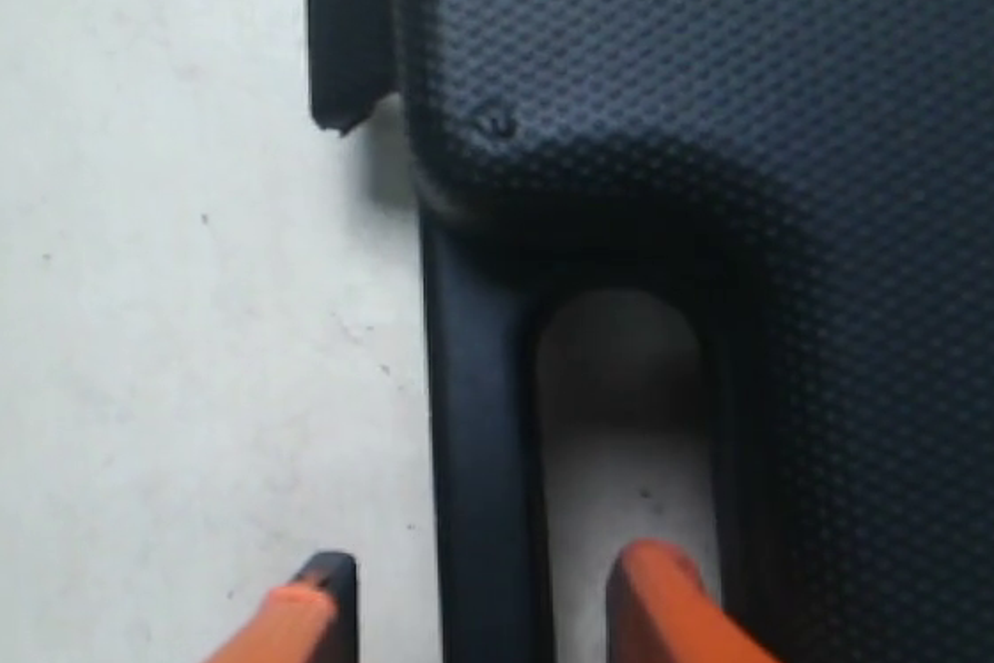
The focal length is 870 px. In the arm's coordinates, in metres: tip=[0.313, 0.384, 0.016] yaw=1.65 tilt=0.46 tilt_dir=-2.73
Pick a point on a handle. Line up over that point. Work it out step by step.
Handle: at (488, 436)
Spot straight below the gripper: (489, 609)
Error right in the picture ≈ 0.002 m
Error up in the picture ≈ 0.023 m
Picture right, in the arm's axes = (cos(yaw), sin(yaw)) = (cos(1.65), sin(1.65)) = (-0.079, 0.997)
Picture up, in the arm's axes = (-sin(yaw), cos(yaw)) = (-0.997, -0.079)
Move = error right × picture right + error up × picture up = 0.002 × (-0.079, 0.997) + 0.023 × (-0.997, -0.079) = (-0.023, 0.000) m
New position = tip + move = (0.313, 0.384) + (-0.023, 0.000) = (0.290, 0.384) m
Distance to move = √((-0.023)² + 0.000²) = 0.023 m
Already lined up (within 0.02 m)? 0.023 ≥ 0.02, so no
